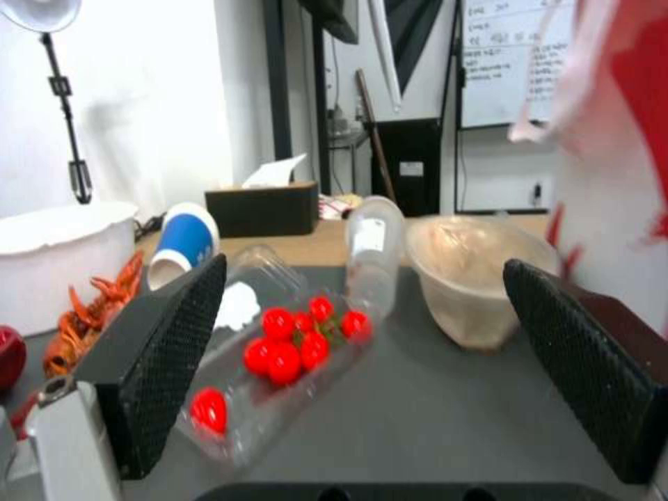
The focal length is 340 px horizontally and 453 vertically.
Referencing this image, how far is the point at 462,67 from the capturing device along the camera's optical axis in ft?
7.35

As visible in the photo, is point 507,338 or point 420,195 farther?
point 420,195

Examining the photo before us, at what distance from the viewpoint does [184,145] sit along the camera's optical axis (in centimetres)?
76.9

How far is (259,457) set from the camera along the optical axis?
25.8 cm

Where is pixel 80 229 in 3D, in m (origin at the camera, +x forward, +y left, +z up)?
(0.576, 0.441, 0.028)

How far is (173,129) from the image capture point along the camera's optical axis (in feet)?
2.51

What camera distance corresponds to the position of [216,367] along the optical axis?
0.32 m

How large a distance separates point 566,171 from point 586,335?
0.30 metres

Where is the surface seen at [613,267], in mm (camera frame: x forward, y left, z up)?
(256, -214, -9)

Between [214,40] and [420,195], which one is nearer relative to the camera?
[214,40]

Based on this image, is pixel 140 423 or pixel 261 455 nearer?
pixel 140 423

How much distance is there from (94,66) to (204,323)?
96.5cm

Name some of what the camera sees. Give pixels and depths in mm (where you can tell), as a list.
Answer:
- tipped blue paper cup [183, 244]: 486 mm
- clear plastic cup [373, 253]
- tan lidded bowl [473, 278]

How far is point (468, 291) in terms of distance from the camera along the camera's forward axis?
0.937 ft

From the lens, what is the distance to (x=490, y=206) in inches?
103.56

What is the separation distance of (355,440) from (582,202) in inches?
9.82

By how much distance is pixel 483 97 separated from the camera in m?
2.25

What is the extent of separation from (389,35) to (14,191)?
121.3 centimetres
